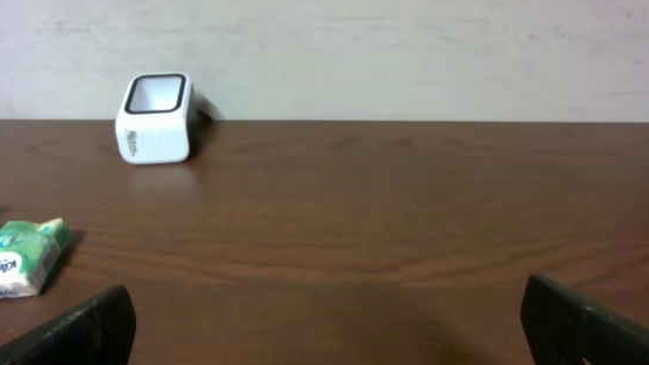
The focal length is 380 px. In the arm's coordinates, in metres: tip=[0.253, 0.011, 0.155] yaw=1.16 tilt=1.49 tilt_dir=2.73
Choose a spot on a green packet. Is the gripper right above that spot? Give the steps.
Green packet: at (7, 272)
Going straight down, the gripper lands: below the image
Offset right in the image ≈ -0.251 m
Offset up in the image ≈ 0.155 m
Image right, in the arm's axes = (cos(yaw), sin(yaw)) = (cos(1.16), sin(1.16)) = (0.399, 0.917)
Image up, in the arm's axes = (-sin(yaw), cos(yaw)) = (-0.917, 0.399)
Move = offset right · image right + offset up · image up = -0.251 · (0.399, 0.917) + 0.155 · (-0.917, 0.399) = (-0.242, -0.168) m
Target = tip + move = (0.253, 0.011) + (-0.242, -0.168) = (0.011, -0.157) m
Length of the move = √((-0.242)² + (-0.168)²) = 0.295 m
Lined up (within 0.02 m)? 0.295 ≥ 0.02, so no
